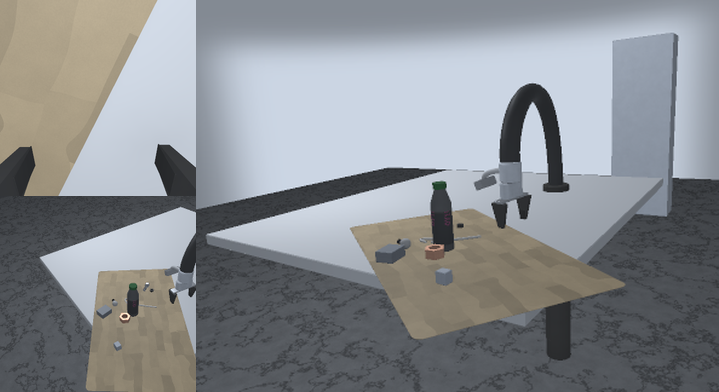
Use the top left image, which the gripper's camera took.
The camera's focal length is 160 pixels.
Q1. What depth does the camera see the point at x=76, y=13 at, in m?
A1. about 0.081 meters

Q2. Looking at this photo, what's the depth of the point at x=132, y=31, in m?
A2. about 0.086 meters

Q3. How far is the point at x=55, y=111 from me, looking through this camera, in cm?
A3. about 10.2 centimeters

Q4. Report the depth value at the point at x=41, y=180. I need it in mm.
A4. about 125 millimeters

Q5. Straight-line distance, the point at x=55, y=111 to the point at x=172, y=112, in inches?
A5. about 3.1 inches

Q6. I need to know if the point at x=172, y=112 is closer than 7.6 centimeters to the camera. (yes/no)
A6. no

